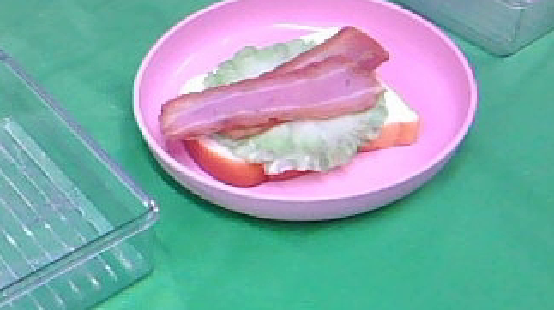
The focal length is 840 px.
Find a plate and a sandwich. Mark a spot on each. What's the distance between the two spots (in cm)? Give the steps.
Plate: pixel (429, 72), depth ≈ 54.9 cm
Sandwich: pixel (299, 107), depth ≈ 50.5 cm
Gap across the image ≈ 9.4 cm
Depth gap = 54.9 − 50.5 = 4.4 cm
Total distance = √(gap across the image² + depth gap²) = √(9.4² + 4.4²) = 10.4 cm
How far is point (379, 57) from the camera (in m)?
0.531
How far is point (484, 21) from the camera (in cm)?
58.3
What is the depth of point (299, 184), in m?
0.502
